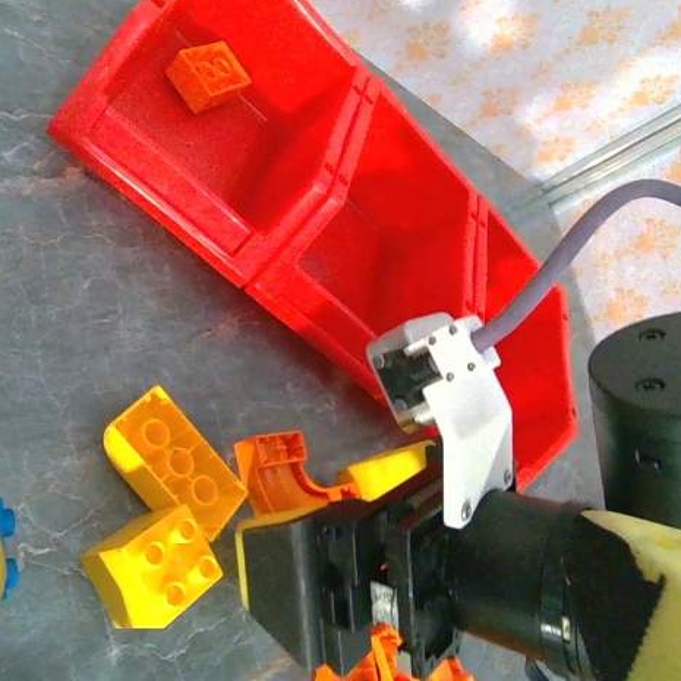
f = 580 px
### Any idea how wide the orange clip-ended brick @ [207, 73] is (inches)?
1.4 in

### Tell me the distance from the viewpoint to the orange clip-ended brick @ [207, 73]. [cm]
35.9 cm

